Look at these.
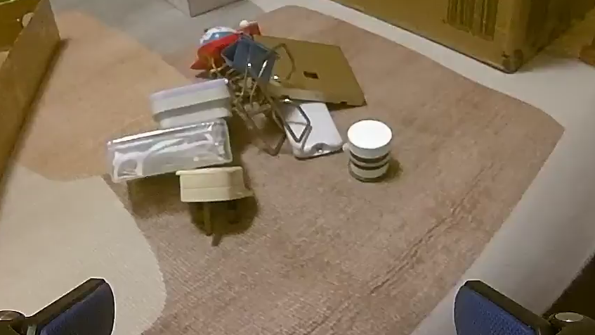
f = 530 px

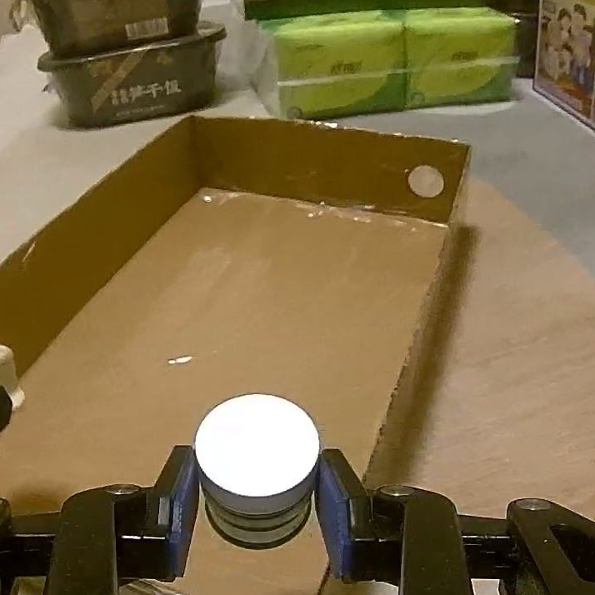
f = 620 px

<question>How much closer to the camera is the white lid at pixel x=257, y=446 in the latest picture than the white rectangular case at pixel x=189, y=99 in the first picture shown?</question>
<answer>258 mm</answer>
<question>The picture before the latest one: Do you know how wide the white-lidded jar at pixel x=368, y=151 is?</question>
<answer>32 mm</answer>
